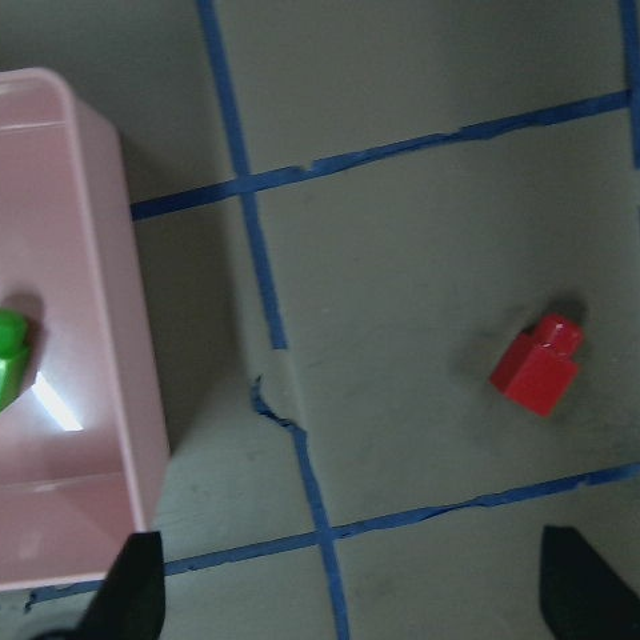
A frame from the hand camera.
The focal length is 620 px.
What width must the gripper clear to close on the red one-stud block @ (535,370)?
0.040 metres
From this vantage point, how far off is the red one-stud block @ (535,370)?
0.369 metres
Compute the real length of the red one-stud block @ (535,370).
0.058 metres
